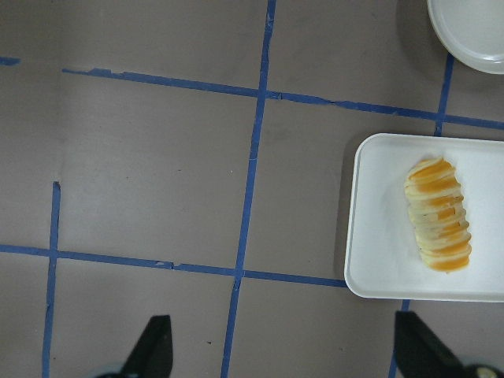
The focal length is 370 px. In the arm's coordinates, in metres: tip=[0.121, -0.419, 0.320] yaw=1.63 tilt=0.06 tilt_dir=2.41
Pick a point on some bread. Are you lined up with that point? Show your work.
Bread: pixel (436, 210)
Going straight down, the gripper lands at: (252, 216)
Gap right in the picture: about 0.228 m
Gap up in the picture: about 0.008 m
Picture right, in the arm's axes = (cos(yaw), sin(yaw)) = (cos(1.63), sin(1.63)) = (-0.059, 0.998)
Picture up, in the arm's axes = (-sin(yaw), cos(yaw)) = (-0.998, -0.059)
Move = gap right * picture right + gap up * picture up = 0.228 * (-0.059, 0.998) + 0.008 * (-0.998, -0.059) = (-0.021, 0.227) m
Goal = tip + move = (0.121, -0.419) + (-0.021, 0.227) = (0.100, -0.192) m
Distance to move = sqrt((-0.021)^2 + 0.227^2) = 0.228 m
Lined up (within 0.02 m)? 0.228 >= 0.02, so no
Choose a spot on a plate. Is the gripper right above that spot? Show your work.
Plate: pixel (383, 265)
Going straight down, the gripper lands at: (252, 216)
Gap right in the picture: about 0.178 m
Gap up in the picture: about -0.072 m
Picture right, in the arm's axes = (cos(yaw), sin(yaw)) = (cos(1.63), sin(1.63)) = (-0.059, 0.998)
Picture up, in the arm's axes = (-sin(yaw), cos(yaw)) = (-0.998, -0.059)
Move = gap right * picture right + gap up * picture up = 0.178 * (-0.059, 0.998) + (-0.072) * (-0.998, -0.059) = (0.061, 0.182) m
Goal = tip + move = (0.121, -0.419) + (0.061, 0.182) = (0.182, -0.237) m
Distance to move = sqrt(0.061^2 + 0.182^2) = 0.192 m
Lined up (within 0.02 m)? 0.192 >= 0.02, so no
